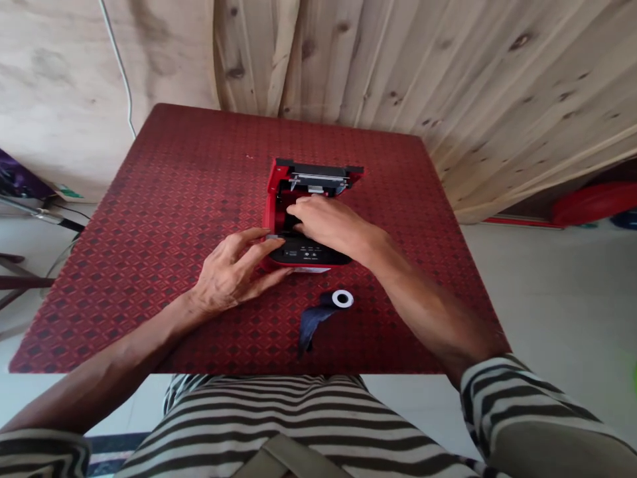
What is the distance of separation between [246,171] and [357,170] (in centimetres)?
25.6

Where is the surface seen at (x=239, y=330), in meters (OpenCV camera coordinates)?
(-0.115, 0.176, 0.297)

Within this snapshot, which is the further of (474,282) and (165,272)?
(474,282)

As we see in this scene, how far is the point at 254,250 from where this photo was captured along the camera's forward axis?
0.232 m

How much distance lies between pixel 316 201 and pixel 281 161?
7.8 centimetres

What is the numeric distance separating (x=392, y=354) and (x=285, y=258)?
265 millimetres

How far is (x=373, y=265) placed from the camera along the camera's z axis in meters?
0.248

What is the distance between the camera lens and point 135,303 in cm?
26.2

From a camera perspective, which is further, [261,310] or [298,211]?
[261,310]

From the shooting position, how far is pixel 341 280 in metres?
0.386

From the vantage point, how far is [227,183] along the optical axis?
0.401m

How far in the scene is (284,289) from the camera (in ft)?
1.133

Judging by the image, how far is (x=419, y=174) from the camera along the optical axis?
582 mm

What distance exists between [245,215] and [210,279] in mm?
195

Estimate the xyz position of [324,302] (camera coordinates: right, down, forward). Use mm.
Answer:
(8, 136, 358)

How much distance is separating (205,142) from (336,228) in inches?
16.60

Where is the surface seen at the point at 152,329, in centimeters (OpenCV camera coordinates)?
(-19.4, 14.2, 21.9)

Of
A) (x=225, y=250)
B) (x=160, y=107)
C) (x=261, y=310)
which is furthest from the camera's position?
(x=160, y=107)

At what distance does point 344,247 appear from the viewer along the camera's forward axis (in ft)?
0.824

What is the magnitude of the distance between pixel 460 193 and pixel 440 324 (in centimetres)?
116.5

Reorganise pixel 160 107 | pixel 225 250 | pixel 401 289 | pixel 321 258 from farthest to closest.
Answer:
pixel 160 107 > pixel 321 258 > pixel 401 289 > pixel 225 250

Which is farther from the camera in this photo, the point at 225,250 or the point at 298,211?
the point at 298,211

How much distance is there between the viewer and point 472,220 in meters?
1.535
